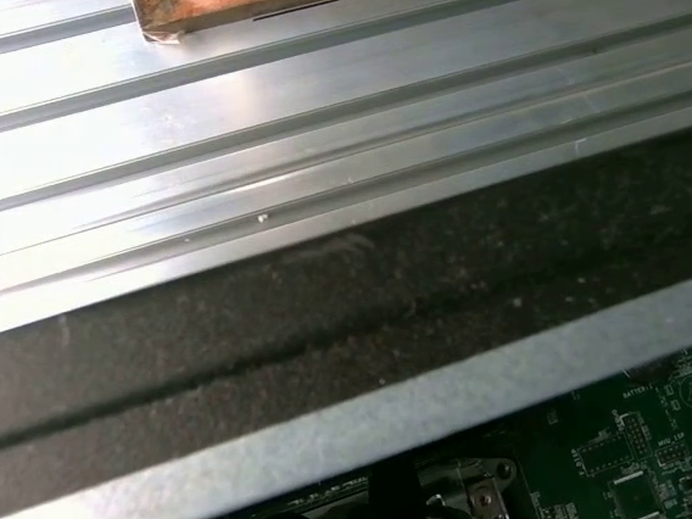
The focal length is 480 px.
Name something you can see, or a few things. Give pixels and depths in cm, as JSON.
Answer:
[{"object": "case wall", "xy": [310, 314], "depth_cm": 3.8}]

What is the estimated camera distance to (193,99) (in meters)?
0.223

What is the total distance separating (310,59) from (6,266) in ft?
0.543

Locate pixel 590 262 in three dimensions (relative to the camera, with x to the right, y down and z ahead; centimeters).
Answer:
(2.1, 0.0, 4.2)

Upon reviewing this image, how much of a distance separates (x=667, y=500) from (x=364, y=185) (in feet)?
0.568

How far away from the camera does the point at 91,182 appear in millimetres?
213

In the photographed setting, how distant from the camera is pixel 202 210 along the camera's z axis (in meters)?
0.214

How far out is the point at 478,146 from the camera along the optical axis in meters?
0.227

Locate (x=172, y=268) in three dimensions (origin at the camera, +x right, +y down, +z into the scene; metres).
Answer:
(-0.076, 0.004, 0.207)

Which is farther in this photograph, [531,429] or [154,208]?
[154,208]

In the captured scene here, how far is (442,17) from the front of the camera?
24.0 cm

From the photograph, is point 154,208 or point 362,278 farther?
point 154,208

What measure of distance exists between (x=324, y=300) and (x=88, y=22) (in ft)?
0.827

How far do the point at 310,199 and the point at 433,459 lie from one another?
0.119m

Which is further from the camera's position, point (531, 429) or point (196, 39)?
point (196, 39)

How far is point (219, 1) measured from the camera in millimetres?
225

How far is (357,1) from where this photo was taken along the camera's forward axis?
238 mm

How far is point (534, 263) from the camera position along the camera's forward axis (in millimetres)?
41
